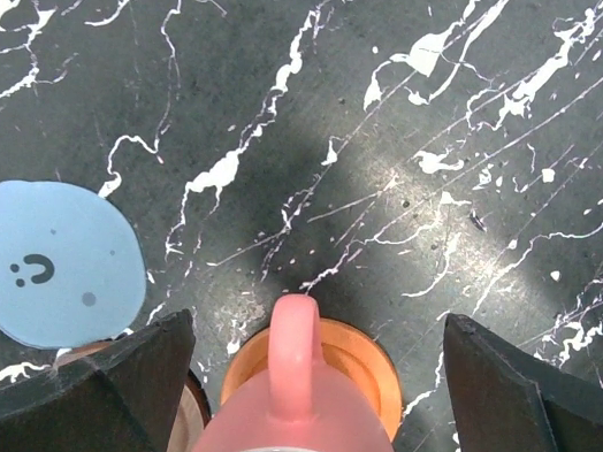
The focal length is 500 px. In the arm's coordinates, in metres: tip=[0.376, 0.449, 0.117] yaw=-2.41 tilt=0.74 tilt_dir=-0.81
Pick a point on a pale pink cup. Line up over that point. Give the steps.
Pale pink cup: pixel (297, 412)
Where the gripper would land: (314, 320)
Gap right in the image ≈ -0.005 m
Gap up in the image ≈ -0.026 m
Image right, in the arm's axes = (cos(yaw), sin(yaw)) = (cos(-2.41), sin(-2.41)) = (-0.744, -0.668)
Image up, in the arm's axes = (-sin(yaw), cos(yaw)) = (0.668, -0.744)
Move = gap right × image right + gap up × image up = -0.005 × (-0.744, -0.668) + (-0.026) × (0.668, -0.744) = (-0.014, 0.023) m
New position = tip + move = (0.376, 0.449) + (-0.014, 0.023) = (0.362, 0.472) m
Distance to move = √((-0.014)² + 0.023²) = 0.027 m
Already lined up (within 0.02 m)? 0.027 ≥ 0.02, so no
